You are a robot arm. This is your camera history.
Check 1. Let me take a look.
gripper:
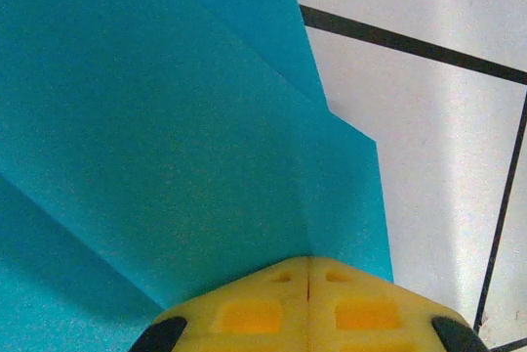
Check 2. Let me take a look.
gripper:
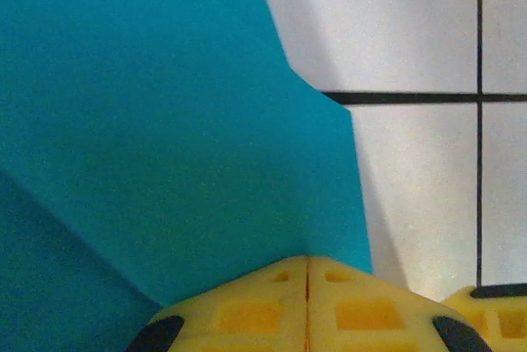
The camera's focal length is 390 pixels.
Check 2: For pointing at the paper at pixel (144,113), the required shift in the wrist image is up.
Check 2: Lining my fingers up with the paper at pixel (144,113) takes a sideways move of 0.029 metres to the left.
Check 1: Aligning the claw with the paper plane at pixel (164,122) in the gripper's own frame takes 0.026 metres to the left and 0.042 metres up.
